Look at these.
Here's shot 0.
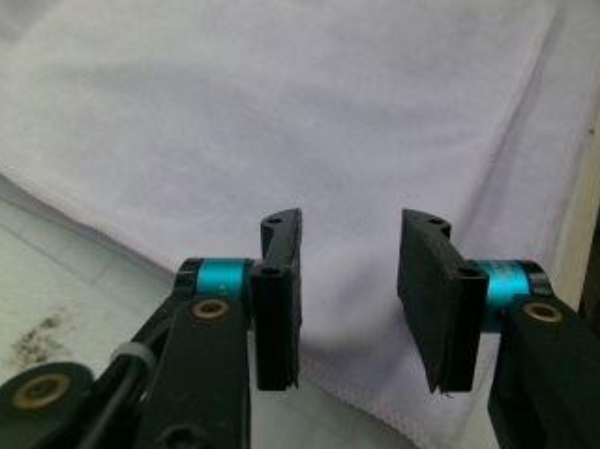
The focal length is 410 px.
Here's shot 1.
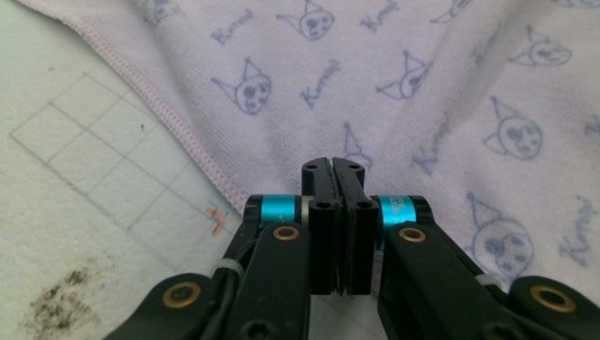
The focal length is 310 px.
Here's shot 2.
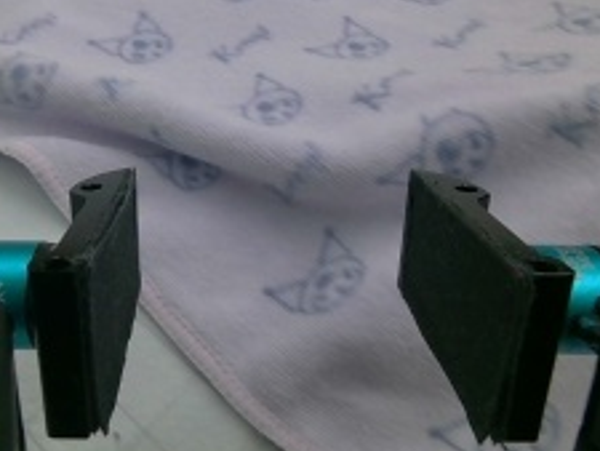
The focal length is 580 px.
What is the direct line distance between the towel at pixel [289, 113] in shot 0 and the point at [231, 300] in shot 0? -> 16.4 cm
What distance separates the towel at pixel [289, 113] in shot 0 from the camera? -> 21.9 cm
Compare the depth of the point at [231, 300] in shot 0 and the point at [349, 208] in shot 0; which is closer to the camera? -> the point at [231, 300] in shot 0
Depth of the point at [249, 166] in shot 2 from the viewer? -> 17.3 cm
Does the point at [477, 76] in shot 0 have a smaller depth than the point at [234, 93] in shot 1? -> no
